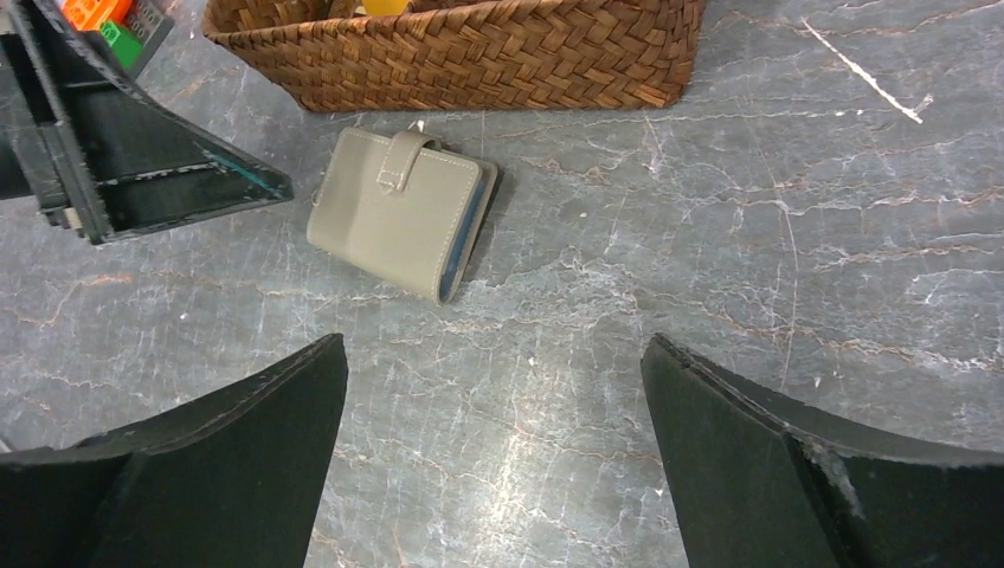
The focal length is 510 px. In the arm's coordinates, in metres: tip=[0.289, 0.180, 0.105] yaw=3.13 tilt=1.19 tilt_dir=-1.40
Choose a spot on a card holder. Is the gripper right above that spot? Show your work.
Card holder: at (406, 192)
Going straight down, the gripper lands at: (582, 373)
Gap right in the image ~ -0.083 m
Gap up in the image ~ 0.095 m
Image right, in the arm's axes = (cos(yaw), sin(yaw)) = (cos(3.13), sin(3.13)) = (-1.000, 0.012)
Image up, in the arm's axes = (-sin(yaw), cos(yaw)) = (-0.012, -1.000)
Move = gap right * image right + gap up * image up = -0.083 * (-1.000, 0.012) + 0.095 * (-0.012, -1.000) = (0.082, -0.096) m
Target = tip + move = (0.289, 0.180) + (0.082, -0.096) = (0.371, 0.084) m
Distance to move = sqrt(0.082**2 + (-0.096)**2) = 0.126 m
Lined up (within 0.02 m)? 0.126 >= 0.02, so no
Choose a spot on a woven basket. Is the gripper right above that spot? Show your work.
Woven basket: at (510, 53)
Going straight down, the gripper lands at: (582, 373)
Gap right in the image ~ -0.012 m
Gap up in the image ~ 0.136 m
Image right, in the arm's axes = (cos(yaw), sin(yaw)) = (cos(3.13), sin(3.13)) = (-1.000, 0.012)
Image up, in the arm's axes = (-sin(yaw), cos(yaw)) = (-0.012, -1.000)
Move = gap right * image right + gap up * image up = -0.012 * (-1.000, 0.012) + 0.136 * (-0.012, -1.000) = (0.010, -0.136) m
Target = tip + move = (0.289, 0.180) + (0.010, -0.136) = (0.299, 0.044) m
Distance to move = sqrt(0.010**2 + (-0.136)**2) = 0.136 m
Lined up (within 0.02 m)? 0.136 >= 0.02, so no
